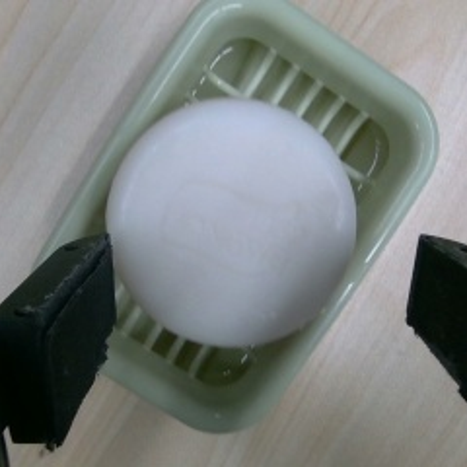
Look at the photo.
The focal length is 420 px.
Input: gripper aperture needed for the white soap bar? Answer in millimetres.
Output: 62 mm
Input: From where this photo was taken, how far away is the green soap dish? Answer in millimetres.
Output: 141 mm
